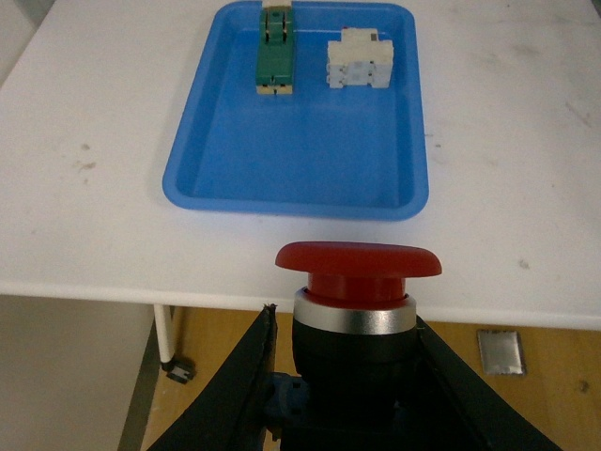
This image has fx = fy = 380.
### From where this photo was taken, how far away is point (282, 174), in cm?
About 41.8 centimetres.

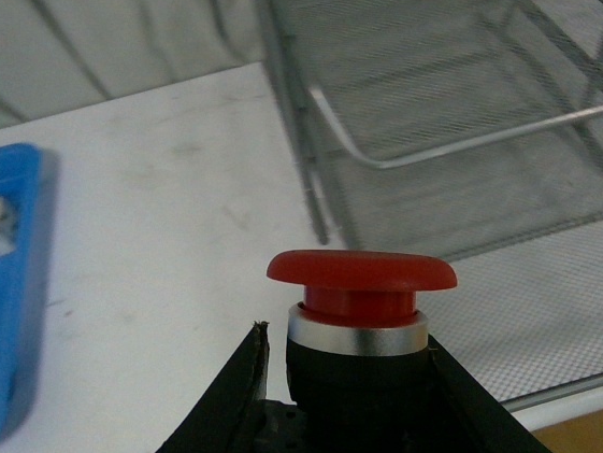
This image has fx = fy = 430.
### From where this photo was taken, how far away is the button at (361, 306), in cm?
About 7.9 centimetres.

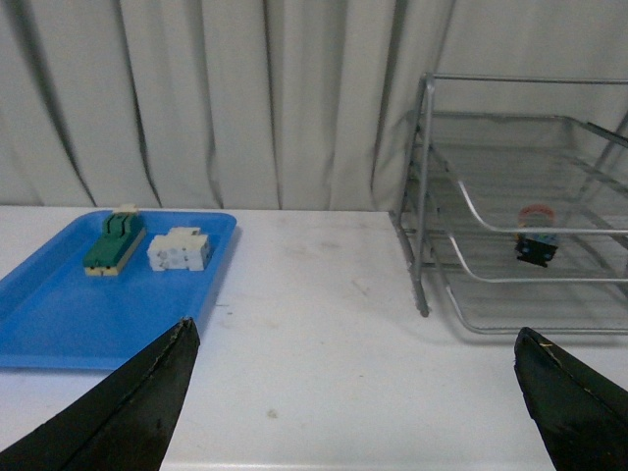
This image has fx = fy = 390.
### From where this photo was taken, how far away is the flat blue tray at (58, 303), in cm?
About 51.7 centimetres.

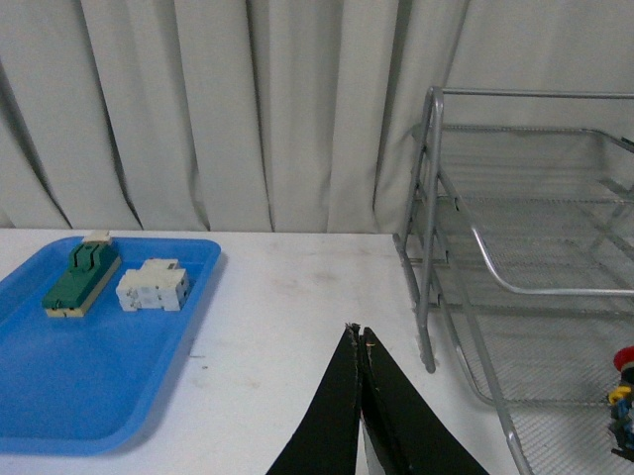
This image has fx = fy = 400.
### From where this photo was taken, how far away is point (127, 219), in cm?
About 68.3 centimetres.

